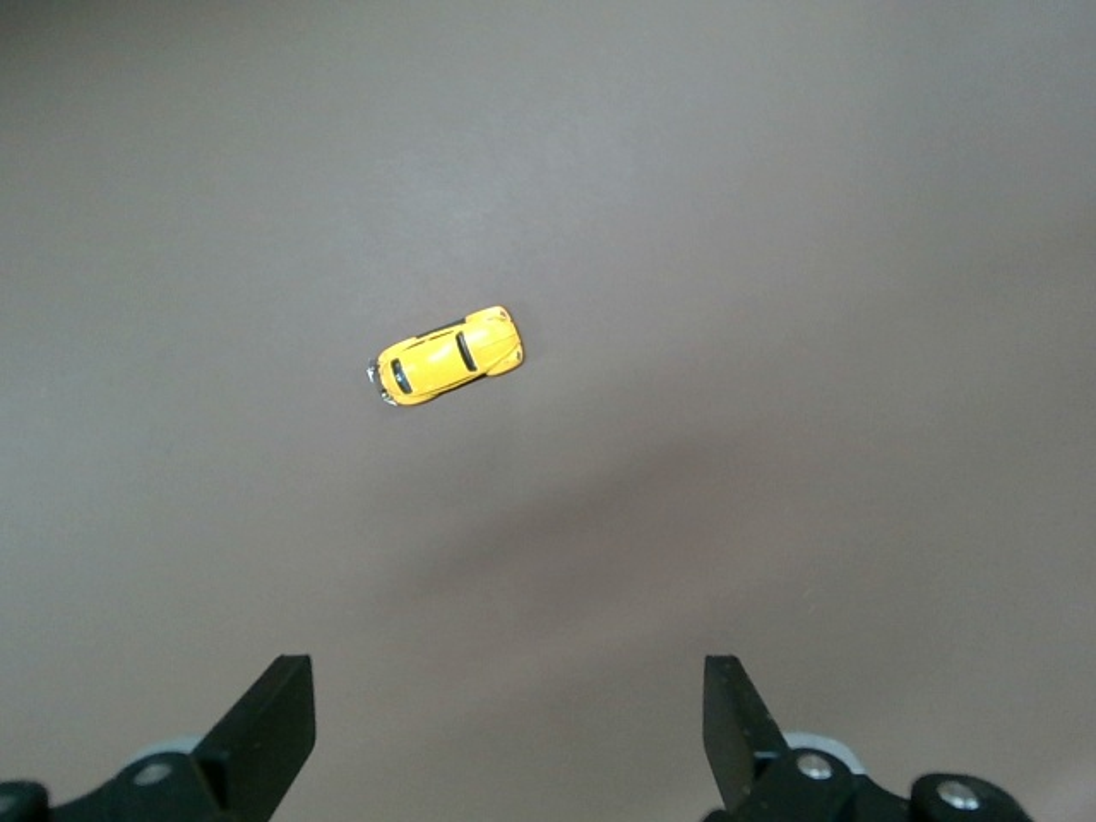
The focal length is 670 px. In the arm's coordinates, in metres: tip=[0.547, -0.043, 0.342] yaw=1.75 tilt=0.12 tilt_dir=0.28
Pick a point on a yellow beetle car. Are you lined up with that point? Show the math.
Yellow beetle car: at (439, 360)
Spot straight below the gripper: (533, 403)
Offset right in the picture ~ -0.065 m
Offset up in the picture ~ 0.038 m
Picture right, in the arm's axes = (cos(yaw), sin(yaw)) = (cos(1.75), sin(1.75)) = (-0.178, 0.984)
Picture up, in the arm's axes = (-sin(yaw), cos(yaw)) = (-0.984, -0.178)
Move = offset right * picture right + offset up * picture up = -0.065 * (-0.178, 0.984) + 0.038 * (-0.984, -0.178) = (-0.026, -0.071) m
New position = tip + move = (0.547, -0.043) + (-0.026, -0.071) = (0.521, -0.114) m
Distance to move = sqrt((-0.026)**2 + (-0.071)**2) = 0.076 m
Lined up (within 0.02 m)? 0.076 >= 0.02, so no
